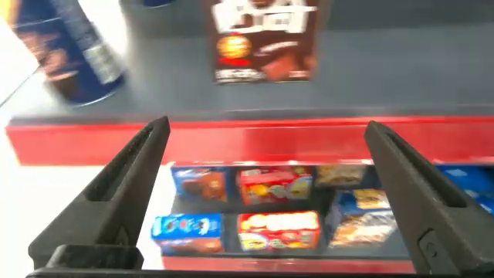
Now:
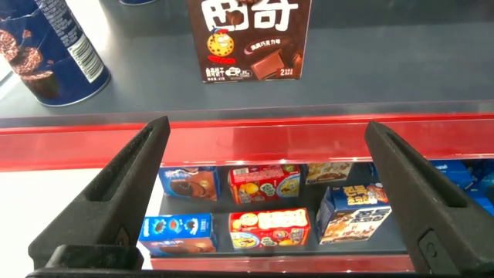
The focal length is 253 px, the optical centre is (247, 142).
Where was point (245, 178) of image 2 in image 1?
[255, 180]
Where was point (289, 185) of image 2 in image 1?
[298, 187]
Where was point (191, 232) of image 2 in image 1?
[201, 231]
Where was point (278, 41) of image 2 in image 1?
[290, 43]
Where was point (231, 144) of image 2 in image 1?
[239, 145]
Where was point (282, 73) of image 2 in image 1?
[294, 75]
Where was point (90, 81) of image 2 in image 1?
[104, 83]
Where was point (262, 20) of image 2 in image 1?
[275, 23]
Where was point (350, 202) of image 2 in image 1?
[359, 205]
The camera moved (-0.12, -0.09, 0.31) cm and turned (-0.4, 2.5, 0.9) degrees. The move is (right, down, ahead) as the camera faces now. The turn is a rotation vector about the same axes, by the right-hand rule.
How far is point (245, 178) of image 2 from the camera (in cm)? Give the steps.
Match in image 1: (255, 180)
Lens distortion: small
Corrected for the turn = (255, 180) rotated by (0.4, -2.5, -0.9) degrees = (245, 178)
Shift in x = 245 − 245 = 0 px, too small to triangulate
Depth ≈ 52.6 cm
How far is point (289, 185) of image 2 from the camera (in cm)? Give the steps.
Match in image 1: (298, 187)
Lens distortion: small
Corrected for the turn = (298, 187) rotated by (0.4, -2.5, -0.9) degrees = (287, 184)
Shift in x = 287 − 289 = -2 px, too small to triangulate
Depth ≈ 54.3 cm
